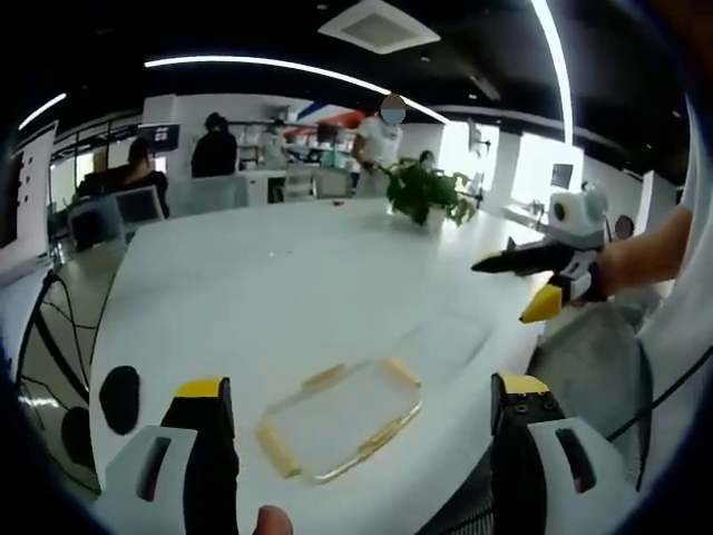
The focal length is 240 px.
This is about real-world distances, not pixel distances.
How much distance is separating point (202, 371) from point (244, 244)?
449 mm

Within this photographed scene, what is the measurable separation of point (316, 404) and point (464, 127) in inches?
255.45

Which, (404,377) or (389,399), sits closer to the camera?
(389,399)

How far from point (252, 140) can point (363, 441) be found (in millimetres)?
5331

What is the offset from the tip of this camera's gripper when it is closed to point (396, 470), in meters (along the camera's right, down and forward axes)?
(0.036, 0.153, 0.047)

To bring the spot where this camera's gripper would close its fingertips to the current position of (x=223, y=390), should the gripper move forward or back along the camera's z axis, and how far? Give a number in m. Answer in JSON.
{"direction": "back", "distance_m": 0.044}

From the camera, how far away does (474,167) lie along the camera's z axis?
204.6cm

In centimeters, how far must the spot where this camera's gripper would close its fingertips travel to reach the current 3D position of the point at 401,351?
23.4

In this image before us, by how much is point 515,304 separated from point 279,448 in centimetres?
56.9

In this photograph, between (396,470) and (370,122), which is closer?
(396,470)

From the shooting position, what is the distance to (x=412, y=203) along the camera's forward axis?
0.885m

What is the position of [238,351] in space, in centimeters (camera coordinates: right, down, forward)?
(-17.4, 11.7, 28.6)

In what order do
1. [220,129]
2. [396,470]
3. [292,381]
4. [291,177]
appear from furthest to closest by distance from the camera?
[291,177] > [220,129] > [292,381] > [396,470]

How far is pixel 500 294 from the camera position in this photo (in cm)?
53.4

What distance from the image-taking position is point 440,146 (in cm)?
543.9

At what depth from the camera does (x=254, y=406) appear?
0.716ft

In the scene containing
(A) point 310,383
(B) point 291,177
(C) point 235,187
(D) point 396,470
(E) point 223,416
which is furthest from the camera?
(B) point 291,177

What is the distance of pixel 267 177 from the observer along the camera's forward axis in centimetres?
262.7

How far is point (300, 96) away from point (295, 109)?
0.353 metres

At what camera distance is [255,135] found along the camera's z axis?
4070 millimetres

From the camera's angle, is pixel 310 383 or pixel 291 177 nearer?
pixel 310 383

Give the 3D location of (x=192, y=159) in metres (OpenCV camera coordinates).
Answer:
(-1.707, -1.087, 1.727)

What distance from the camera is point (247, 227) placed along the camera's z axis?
2.446 feet

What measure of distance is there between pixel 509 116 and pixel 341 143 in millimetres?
3895

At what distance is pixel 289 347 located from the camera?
1.031 feet

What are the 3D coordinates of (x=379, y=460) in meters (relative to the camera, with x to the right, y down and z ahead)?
(0.017, 0.196, 0.182)

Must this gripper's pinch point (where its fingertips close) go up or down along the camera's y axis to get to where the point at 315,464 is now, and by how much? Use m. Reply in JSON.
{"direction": "down", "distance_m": 0.142}
